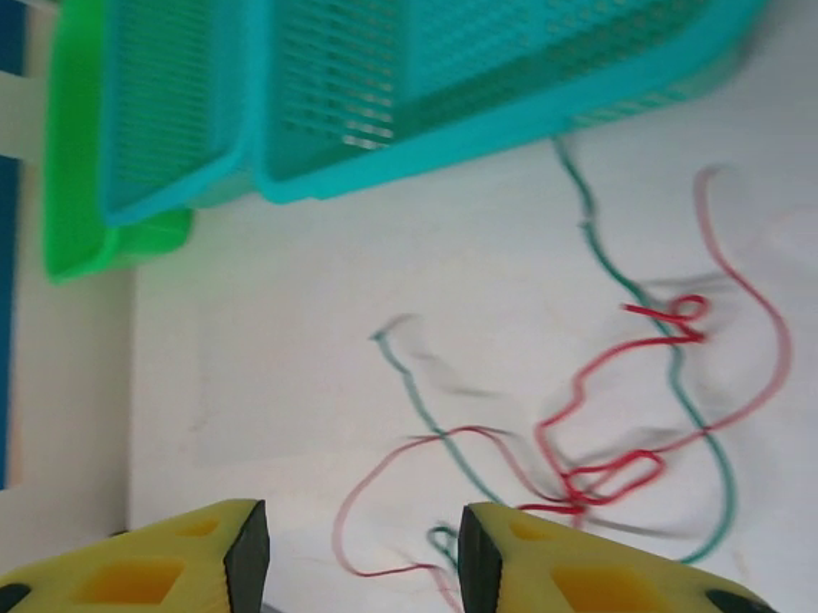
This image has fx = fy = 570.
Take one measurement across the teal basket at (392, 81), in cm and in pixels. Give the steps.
Physical size ≈ 23.2 cm
Edge pixels: (257, 91), (705, 91)
Size in the image = 705 - 257 = 448 px
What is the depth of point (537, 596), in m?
0.06
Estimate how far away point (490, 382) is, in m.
0.33
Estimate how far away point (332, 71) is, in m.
0.36
